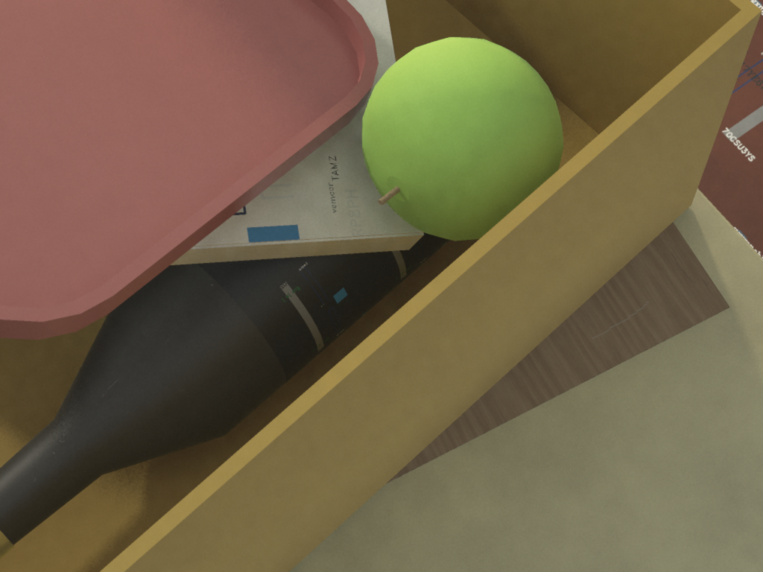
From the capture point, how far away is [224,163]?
0.615 meters

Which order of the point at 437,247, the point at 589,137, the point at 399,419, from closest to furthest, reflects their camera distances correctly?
the point at 399,419
the point at 437,247
the point at 589,137

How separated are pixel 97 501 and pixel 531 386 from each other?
205mm

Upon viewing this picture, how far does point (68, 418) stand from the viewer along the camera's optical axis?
666mm

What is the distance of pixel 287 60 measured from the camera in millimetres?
656

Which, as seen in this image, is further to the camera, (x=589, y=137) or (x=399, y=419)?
(x=589, y=137)

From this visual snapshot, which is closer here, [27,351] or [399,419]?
[399,419]

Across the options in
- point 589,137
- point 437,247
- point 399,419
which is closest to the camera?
point 399,419

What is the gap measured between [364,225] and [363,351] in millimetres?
115

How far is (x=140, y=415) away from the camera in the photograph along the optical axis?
2.166 feet

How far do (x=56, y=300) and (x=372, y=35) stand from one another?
0.628ft

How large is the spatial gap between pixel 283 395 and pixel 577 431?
0.448 feet

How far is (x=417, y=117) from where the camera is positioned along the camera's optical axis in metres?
0.604

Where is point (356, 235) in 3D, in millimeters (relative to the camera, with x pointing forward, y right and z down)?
(657, -10, -21)

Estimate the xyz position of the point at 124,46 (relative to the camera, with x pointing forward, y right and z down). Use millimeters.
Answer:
(635, -104, -97)

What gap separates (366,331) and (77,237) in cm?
19.7

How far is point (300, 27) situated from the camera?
0.669 m

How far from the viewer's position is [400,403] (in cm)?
63.1

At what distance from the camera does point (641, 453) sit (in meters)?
0.716

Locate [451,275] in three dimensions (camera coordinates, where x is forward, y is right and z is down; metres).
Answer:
(0.566, 0.025, -0.004)

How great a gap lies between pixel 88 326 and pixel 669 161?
0.922ft

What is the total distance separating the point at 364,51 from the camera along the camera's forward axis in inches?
25.96

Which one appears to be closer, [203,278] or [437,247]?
[203,278]
